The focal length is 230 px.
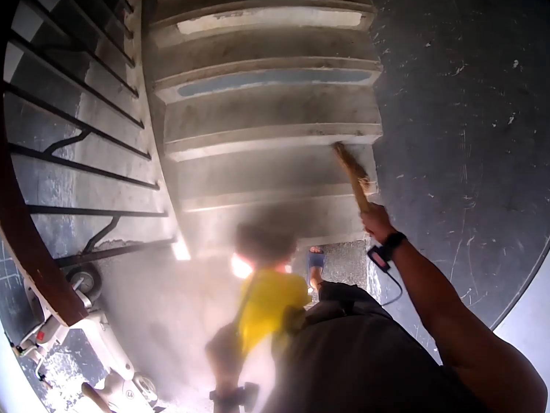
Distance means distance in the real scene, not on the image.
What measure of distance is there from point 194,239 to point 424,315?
1.17m

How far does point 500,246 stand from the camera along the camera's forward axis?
0.34 metres

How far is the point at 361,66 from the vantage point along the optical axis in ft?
2.63

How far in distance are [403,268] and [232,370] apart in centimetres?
40.2

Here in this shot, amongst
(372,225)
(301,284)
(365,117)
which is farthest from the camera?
(365,117)

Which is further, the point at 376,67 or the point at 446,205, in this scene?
the point at 376,67

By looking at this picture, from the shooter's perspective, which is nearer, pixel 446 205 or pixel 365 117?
pixel 446 205

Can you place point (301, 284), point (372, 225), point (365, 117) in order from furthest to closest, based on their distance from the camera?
point (365, 117)
point (301, 284)
point (372, 225)

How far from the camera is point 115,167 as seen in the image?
1.35 meters

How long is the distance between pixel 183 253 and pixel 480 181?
1393 millimetres

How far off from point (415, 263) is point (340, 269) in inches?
37.57

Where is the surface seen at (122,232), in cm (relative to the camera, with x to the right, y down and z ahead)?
(-115.0, 17.9, 141.1)

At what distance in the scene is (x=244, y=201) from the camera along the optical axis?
3.786ft

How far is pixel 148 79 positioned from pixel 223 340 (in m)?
1.02

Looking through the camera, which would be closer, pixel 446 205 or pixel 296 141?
pixel 446 205

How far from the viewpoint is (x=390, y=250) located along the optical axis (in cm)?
45.2

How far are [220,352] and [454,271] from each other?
691 millimetres

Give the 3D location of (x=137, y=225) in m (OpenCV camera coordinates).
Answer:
(-0.974, 0.121, 1.381)

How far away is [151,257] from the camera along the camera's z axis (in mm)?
1246

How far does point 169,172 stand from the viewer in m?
1.07

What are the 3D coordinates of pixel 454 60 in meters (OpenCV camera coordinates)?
(0.493, -0.424, 0.378)

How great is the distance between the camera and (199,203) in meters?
1.17

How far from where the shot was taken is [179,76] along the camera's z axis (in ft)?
2.57
